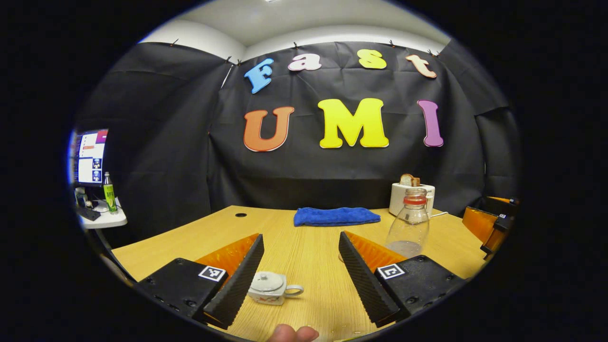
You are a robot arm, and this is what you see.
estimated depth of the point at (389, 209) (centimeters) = 58.1
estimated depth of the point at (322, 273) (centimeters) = 23.2
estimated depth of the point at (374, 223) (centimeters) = 48.4
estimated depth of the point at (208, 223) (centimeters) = 44.3
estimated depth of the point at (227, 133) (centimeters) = 81.3
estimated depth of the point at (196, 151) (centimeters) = 73.1
